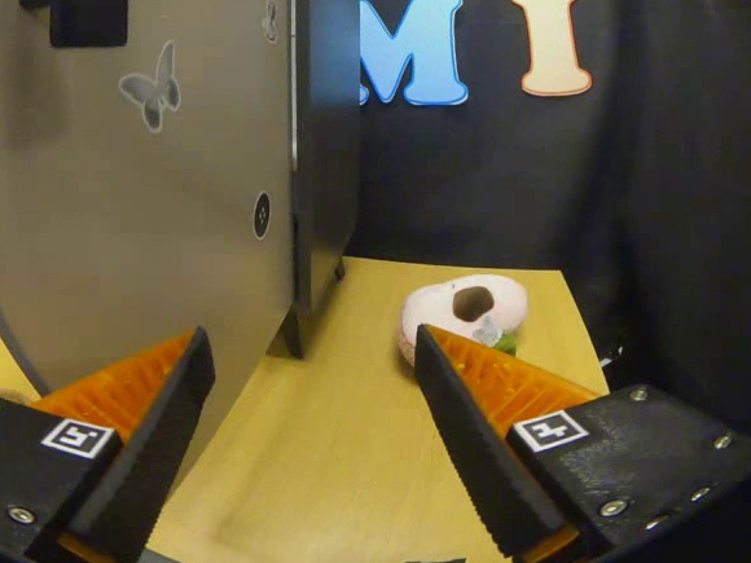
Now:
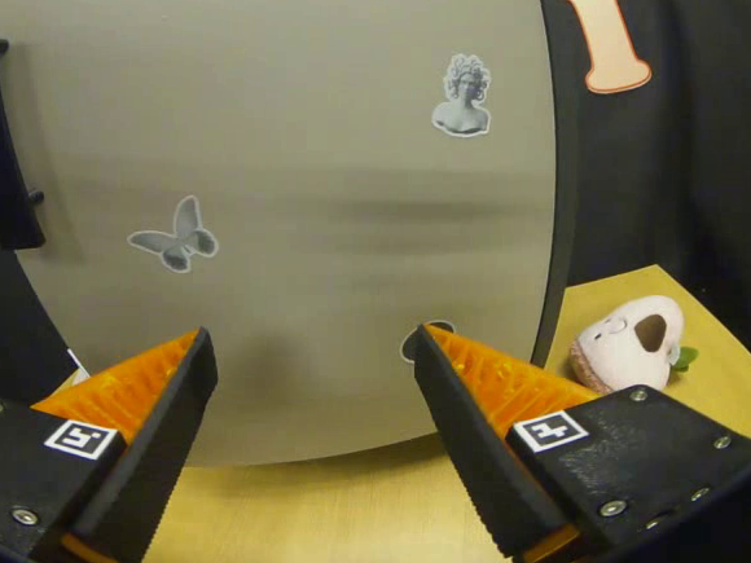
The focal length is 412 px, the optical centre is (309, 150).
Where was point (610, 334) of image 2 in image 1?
[438, 295]
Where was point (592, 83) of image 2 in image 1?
[528, 85]
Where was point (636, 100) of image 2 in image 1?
[571, 105]
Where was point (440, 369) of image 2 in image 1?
on the gripper
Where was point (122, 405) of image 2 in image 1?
on the gripper
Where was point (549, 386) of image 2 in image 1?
on the gripper
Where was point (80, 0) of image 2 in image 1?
out of view
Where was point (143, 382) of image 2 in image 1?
on the gripper
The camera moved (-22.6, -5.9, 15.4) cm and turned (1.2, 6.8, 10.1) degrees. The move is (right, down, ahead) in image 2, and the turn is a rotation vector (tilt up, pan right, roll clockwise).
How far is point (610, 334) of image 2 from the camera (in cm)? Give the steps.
In image 1: (438, 295)
Lens distortion: too large to triangulate
Depth by eye ≈ 36.1 cm
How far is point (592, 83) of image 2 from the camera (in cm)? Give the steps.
In image 1: (528, 85)
Lens distortion: too large to triangulate
Depth by eye ≈ 64.2 cm
